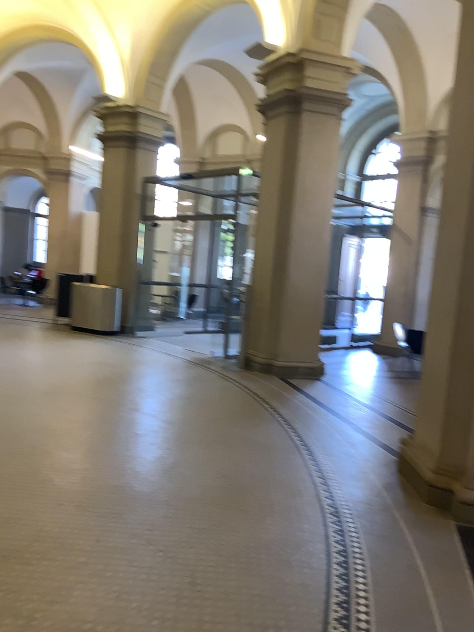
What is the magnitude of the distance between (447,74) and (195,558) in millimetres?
3788

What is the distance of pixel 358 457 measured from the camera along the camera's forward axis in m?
4.45

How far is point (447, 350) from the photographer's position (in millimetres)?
3617

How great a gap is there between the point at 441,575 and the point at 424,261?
224cm

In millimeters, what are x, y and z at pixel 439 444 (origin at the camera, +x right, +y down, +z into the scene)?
(1457, 969, 3758)

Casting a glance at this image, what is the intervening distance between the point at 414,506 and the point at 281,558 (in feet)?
4.12

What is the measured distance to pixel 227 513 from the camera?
3.27 m

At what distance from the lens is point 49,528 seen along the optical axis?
2.93 meters

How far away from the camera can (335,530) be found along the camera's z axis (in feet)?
10.4

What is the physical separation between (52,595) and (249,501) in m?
1.43

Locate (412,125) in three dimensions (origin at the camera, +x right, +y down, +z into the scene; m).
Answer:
(1.41, -1.47, 4.21)

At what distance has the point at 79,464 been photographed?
385 centimetres

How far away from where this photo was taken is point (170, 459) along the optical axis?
4.10 meters

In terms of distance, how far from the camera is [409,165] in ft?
14.1

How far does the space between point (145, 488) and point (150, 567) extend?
0.92 meters

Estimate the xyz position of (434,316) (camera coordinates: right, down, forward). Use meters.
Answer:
(1.42, 0.05, 3.74)

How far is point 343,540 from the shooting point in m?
3.07
